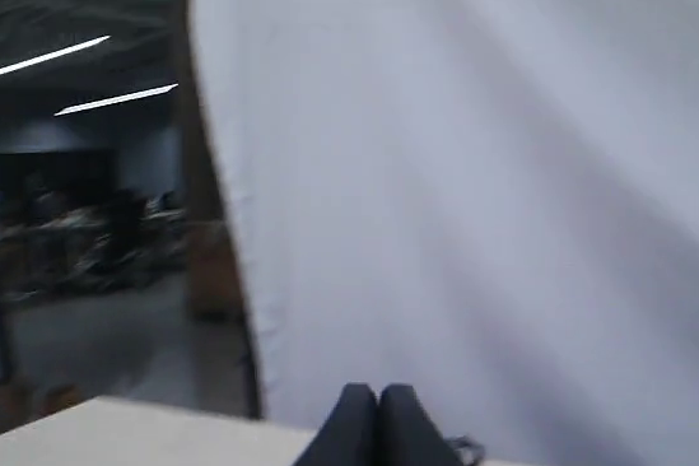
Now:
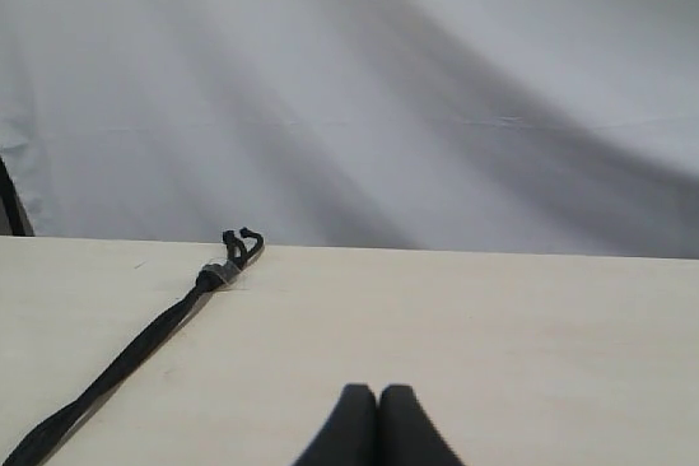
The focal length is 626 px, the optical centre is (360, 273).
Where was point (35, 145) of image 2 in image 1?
[281, 332]
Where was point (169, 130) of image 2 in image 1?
[398, 327]
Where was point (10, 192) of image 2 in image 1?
[254, 373]
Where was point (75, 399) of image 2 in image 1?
out of view
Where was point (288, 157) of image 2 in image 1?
[510, 360]
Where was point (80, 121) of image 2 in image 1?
[322, 314]
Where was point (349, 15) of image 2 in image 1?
[581, 231]
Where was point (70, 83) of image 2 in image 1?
[318, 282]
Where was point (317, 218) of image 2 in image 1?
[538, 426]
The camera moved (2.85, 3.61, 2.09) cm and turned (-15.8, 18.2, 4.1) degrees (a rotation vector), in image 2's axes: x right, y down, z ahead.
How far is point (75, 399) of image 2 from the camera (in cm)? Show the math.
In image 1: out of view, so can't triangulate
Estimated depth: about 48.8 cm
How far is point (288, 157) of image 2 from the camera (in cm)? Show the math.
In image 1: (510, 360)
Lens distortion: small
Without the rotation = (510, 360) rotated by (15.8, -18.2, -4.1) degrees = (307, 181)
Shift in y = 181 - 157 = 24 px
Pixels from centre = 181 - 273 = -92 px
Depth = (focal length * move down - pixels from centre * move ahead) / shift = (626 * 3.61 - (-92) * 2.09) / 24 = (2259.86 - (-192.28)) / 24 = 2452.14 / 24 = 102.2 cm
